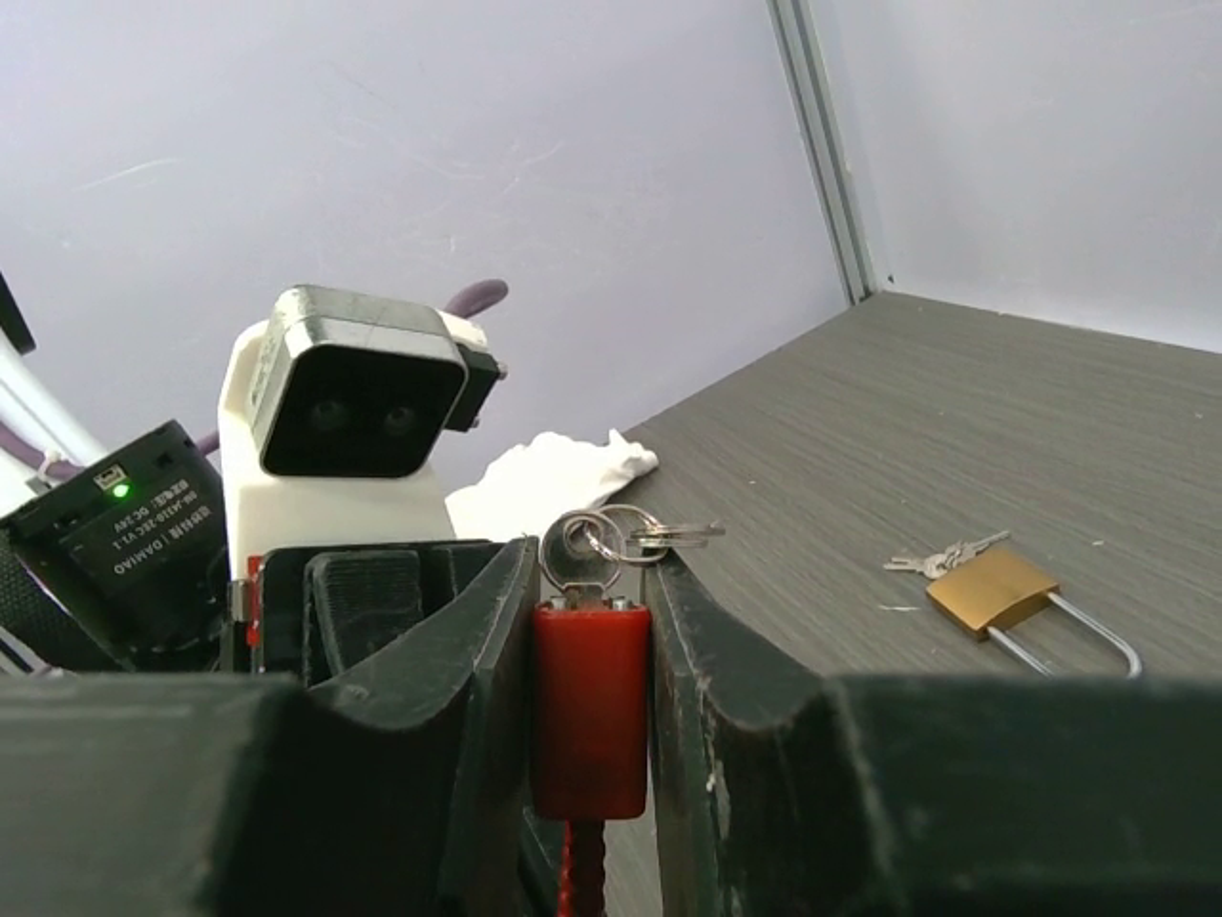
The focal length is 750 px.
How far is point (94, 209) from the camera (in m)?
0.663
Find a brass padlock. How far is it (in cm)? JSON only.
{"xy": [990, 593], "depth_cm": 43.3}
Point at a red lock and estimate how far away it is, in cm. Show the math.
Position in the image: (592, 650)
Endpoints: (589, 820), (592, 607)
Apparent size = sqrt((592 - 589)^2 + (820 - 607)^2) = 213 px
Physical size: about 3.1 cm
Depth = focal length * physical size / apparent size = 750 * 3.1 / 213 = 10.9 cm
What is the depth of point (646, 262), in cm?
85.5
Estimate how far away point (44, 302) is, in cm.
67.5
